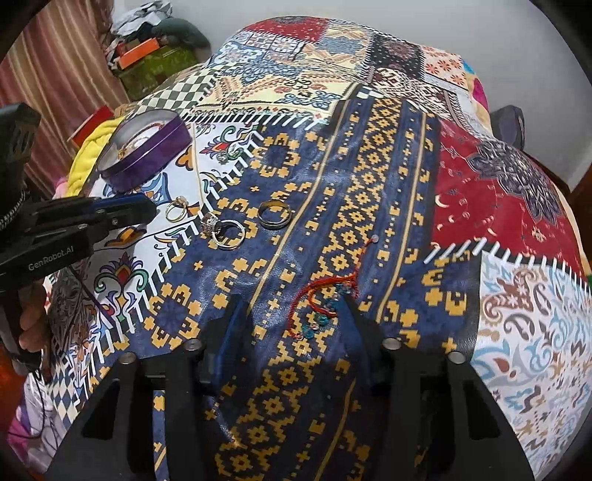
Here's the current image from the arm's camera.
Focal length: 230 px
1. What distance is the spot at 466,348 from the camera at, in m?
Approximately 0.062 m.
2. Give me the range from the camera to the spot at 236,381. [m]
Approximately 0.099 m.
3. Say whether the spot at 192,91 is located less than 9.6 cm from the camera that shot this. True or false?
False.
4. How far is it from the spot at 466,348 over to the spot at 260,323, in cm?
Approximately 10.1 cm.
